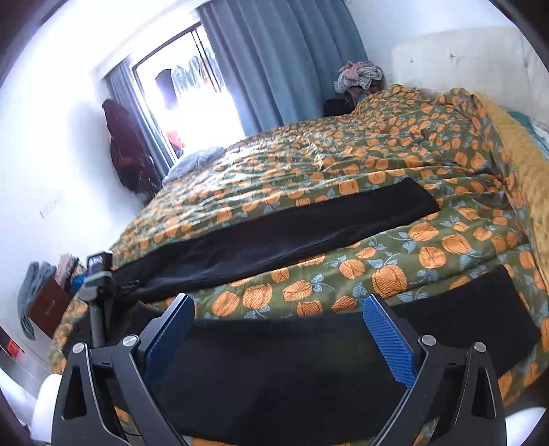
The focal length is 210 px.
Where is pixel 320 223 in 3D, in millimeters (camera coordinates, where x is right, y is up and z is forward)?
(84, 24, 404)

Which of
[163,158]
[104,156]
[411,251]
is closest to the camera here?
[411,251]

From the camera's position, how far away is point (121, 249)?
0.657 meters

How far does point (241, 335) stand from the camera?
0.247 m

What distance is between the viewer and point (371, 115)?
3.105 feet

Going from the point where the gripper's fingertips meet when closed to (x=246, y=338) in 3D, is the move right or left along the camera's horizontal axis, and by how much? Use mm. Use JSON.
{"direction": "left", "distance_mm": 40}

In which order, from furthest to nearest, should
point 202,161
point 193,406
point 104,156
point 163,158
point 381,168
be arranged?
point 163,158 > point 104,156 > point 202,161 > point 381,168 > point 193,406

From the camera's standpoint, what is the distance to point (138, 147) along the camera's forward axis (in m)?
1.984

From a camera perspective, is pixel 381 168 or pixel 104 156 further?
pixel 104 156

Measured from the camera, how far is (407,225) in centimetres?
31.1

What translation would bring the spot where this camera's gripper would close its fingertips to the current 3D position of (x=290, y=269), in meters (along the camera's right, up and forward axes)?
(0.019, -0.014, 0.192)

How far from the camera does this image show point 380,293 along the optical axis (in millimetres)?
240

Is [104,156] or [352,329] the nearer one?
[352,329]

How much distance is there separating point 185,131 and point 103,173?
152.4 centimetres

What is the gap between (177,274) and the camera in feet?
1.361

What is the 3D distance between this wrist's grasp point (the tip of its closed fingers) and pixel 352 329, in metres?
0.132

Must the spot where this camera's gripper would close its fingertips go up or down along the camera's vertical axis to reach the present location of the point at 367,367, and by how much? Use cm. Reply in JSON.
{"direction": "down", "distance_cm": 9.4}

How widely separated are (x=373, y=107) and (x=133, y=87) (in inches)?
114.38

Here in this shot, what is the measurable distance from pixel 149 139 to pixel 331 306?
297.5 cm

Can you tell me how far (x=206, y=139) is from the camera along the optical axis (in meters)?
2.907

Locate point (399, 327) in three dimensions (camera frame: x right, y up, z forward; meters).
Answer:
(0.051, -0.039, 0.072)

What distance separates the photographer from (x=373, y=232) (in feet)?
1.098

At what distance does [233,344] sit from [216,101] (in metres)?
3.085

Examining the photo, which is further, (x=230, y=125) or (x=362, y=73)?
(x=230, y=125)

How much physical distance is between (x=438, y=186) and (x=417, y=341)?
417mm

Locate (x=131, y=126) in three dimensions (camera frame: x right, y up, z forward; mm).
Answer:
(-1797, 1342, 1866)

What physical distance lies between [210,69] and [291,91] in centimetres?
128.6
